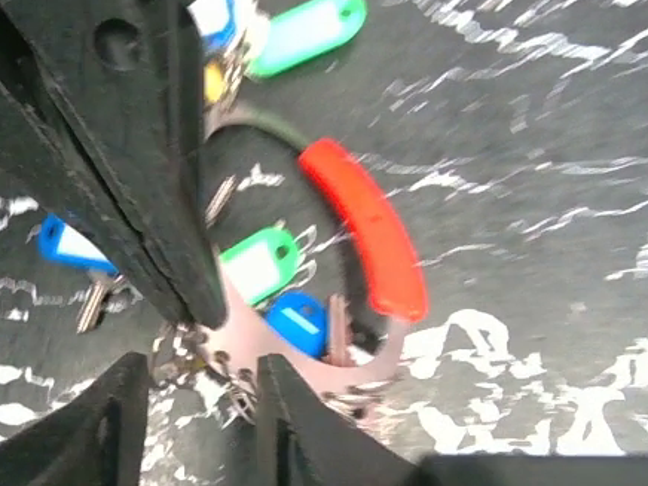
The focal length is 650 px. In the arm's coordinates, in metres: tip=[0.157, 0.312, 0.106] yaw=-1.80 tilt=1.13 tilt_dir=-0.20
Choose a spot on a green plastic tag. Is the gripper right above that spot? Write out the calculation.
Green plastic tag: at (317, 24)
Where the gripper would land: (223, 398)
Offset right in the image: about 0.039 m
Offset up in the image: about 0.141 m
Image right, in the arm's axes = (cos(yaw), sin(yaw)) = (cos(-1.80), sin(-1.80)) = (-0.227, -0.974)
Image up, in the arm's axes = (-sin(yaw), cos(yaw)) = (0.974, -0.227)
Move = offset right * image right + offset up * image up = 0.039 * (-0.227, -0.974) + 0.141 * (0.974, -0.227) = (0.128, -0.070) m
Target = tip + move = (0.157, 0.312) + (0.128, -0.070) = (0.285, 0.242) m
Distance to move = sqrt(0.128^2 + (-0.070)^2) = 0.146 m
Lined up (within 0.02 m)? 0.146 >= 0.02, so no
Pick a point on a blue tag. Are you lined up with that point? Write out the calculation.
Blue tag: at (295, 317)
Where the gripper would land: (223, 398)
Offset right in the image: about 0.027 m
Offset up in the image: about 0.027 m
Image right, in the arm's axes = (cos(yaw), sin(yaw)) = (cos(-1.80), sin(-1.80)) = (-0.227, -0.974)
Image up, in the arm's axes = (-sin(yaw), cos(yaw)) = (0.974, -0.227)
Move = offset right * image right + offset up * image up = 0.027 * (-0.227, -0.974) + 0.027 * (0.974, -0.227) = (0.020, -0.032) m
Target = tip + move = (0.157, 0.312) + (0.020, -0.032) = (0.177, 0.280) m
Distance to move = sqrt(0.020^2 + (-0.032)^2) = 0.038 m
Lined up (within 0.02 m)? 0.038 >= 0.02, so no
